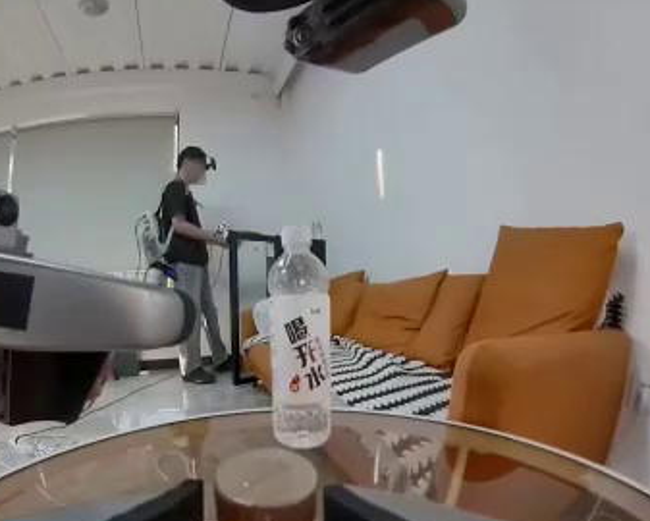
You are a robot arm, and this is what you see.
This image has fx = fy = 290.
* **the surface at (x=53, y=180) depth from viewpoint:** 2.22 m
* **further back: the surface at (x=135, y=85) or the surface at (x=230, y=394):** the surface at (x=135, y=85)
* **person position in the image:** (x=191, y=261)
